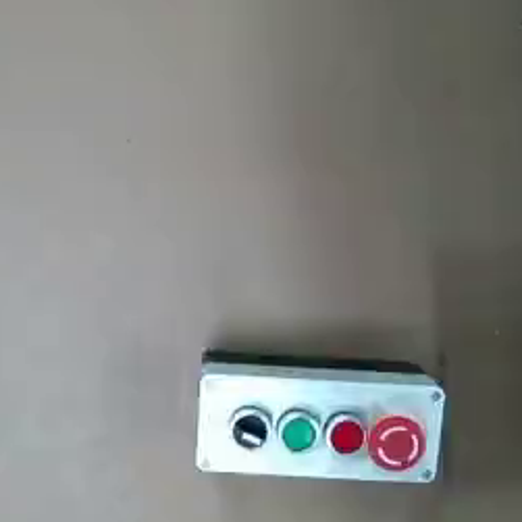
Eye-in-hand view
**Question:** what's the real distance the green button at (298, 431) to the emergency-stop button at (394, 437)
[mm]
**Answer:** 64 millimetres

**Question:** Looking at the picture, what's the actual width of the emergency-stop button at (394, 437)? [mm]
**Answer:** 38 millimetres

